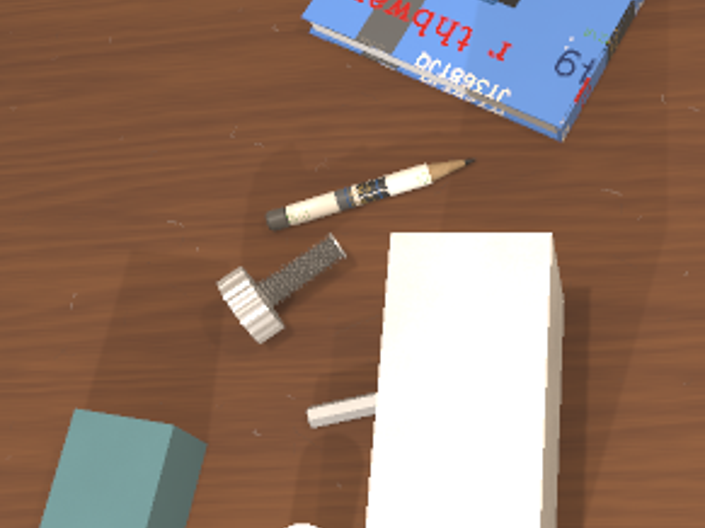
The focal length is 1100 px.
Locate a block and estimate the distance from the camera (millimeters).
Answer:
(463, 427), 338 millimeters

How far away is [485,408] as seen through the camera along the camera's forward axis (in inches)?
13.34

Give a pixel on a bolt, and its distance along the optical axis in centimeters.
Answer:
(277, 289), 42.5 centimeters

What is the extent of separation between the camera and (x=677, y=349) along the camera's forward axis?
1.302 ft

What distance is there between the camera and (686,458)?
0.38 metres

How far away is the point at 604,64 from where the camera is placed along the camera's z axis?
1.453 feet

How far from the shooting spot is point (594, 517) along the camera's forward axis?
15.04 inches

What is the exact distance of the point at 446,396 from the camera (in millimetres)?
343

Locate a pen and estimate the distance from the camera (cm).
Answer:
(362, 194), 44.3 cm

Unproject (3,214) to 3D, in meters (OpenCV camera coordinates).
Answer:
(-0.147, -0.020, 0.489)

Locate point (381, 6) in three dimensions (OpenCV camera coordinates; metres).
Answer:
(0.013, -0.107, 0.468)

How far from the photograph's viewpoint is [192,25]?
0.50 m

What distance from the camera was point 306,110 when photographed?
1.550 ft
